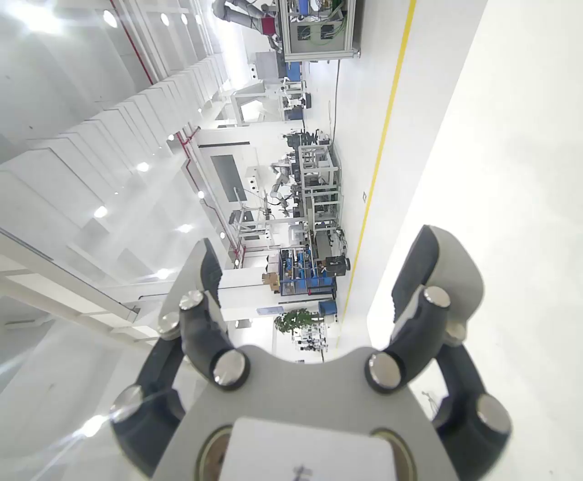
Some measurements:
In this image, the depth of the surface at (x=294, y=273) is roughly 5.23 metres.
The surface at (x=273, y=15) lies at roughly 2.46 metres from the camera.
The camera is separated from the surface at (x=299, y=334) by 6.03 metres.
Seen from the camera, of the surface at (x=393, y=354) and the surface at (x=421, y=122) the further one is the surface at (x=421, y=122).
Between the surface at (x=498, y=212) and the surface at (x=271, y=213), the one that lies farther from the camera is the surface at (x=271, y=213).
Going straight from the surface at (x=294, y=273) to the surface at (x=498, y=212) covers 5.19 metres.
